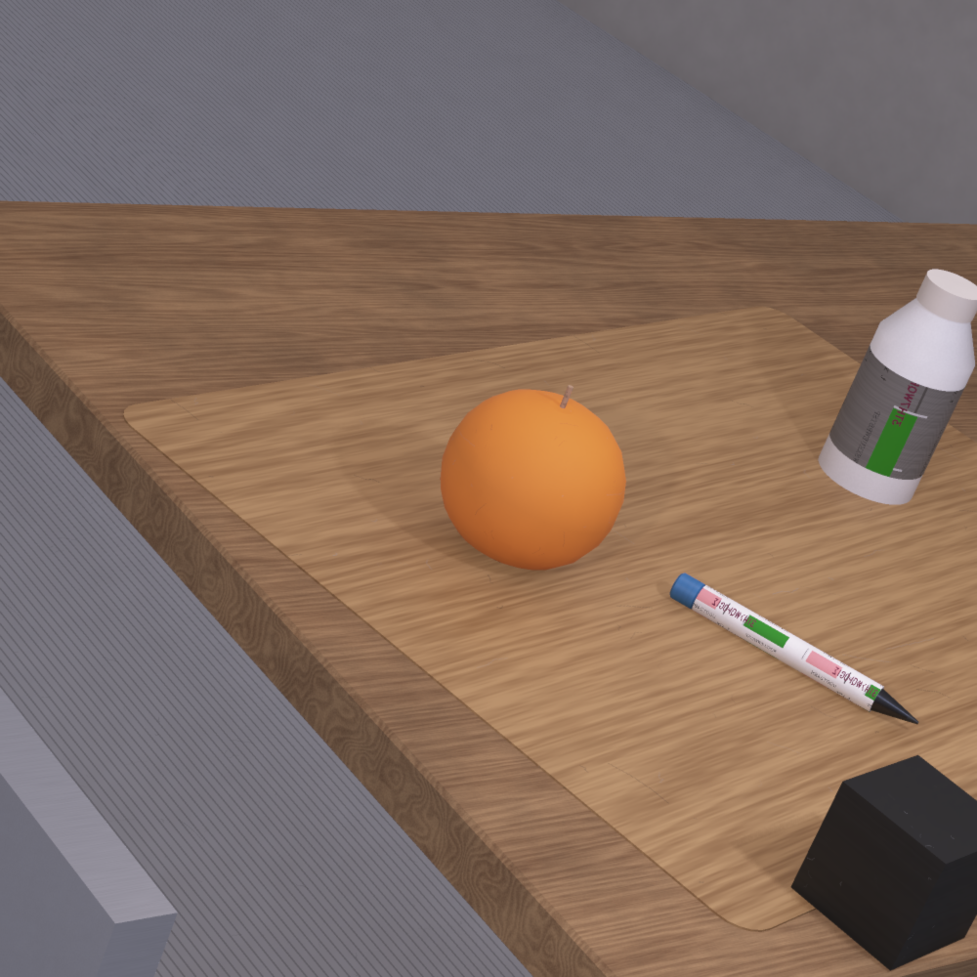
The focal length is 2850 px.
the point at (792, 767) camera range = 1.16 meters
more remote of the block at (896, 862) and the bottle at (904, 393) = the bottle
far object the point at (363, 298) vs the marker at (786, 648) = the point at (363, 298)
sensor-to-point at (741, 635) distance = 1.24 meters
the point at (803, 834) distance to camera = 1.12 meters
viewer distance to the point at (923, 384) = 1.39 meters
